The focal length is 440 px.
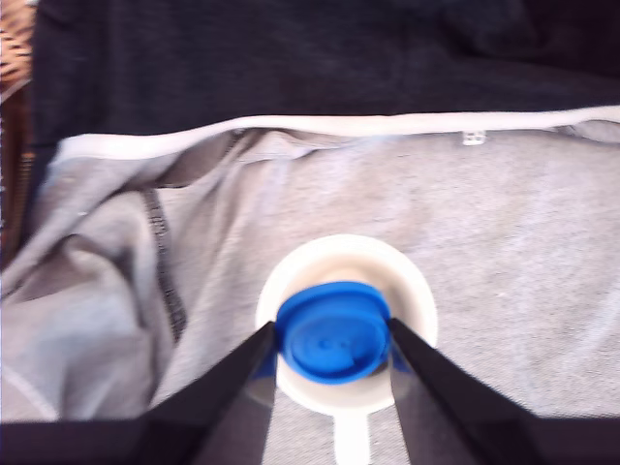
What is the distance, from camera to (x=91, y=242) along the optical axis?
0.258 metres

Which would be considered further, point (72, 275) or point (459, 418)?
point (72, 275)

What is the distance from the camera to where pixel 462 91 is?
0.244 metres

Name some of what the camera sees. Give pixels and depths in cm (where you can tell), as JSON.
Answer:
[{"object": "cup", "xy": [412, 281]}, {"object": "capsule", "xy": [332, 332], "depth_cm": 11.5}]

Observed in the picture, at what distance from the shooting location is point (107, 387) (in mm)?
246

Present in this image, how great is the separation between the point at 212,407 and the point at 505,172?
0.808 ft

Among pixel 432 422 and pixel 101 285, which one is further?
pixel 101 285

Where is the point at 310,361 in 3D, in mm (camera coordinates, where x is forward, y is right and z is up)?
(120, -1, -36)

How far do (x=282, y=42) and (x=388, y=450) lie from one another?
0.234 m

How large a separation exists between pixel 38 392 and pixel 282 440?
13.4 centimetres

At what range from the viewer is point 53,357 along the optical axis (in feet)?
0.735

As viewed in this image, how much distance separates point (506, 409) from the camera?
8.0cm

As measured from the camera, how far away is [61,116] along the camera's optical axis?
22.5 cm

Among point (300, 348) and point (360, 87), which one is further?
point (360, 87)

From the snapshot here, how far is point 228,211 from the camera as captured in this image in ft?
0.899

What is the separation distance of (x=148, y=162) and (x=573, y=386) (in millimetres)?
275

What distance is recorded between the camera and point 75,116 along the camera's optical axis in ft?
0.748

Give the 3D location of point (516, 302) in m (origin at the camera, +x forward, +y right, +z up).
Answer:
(0.259, 0.119, -0.042)
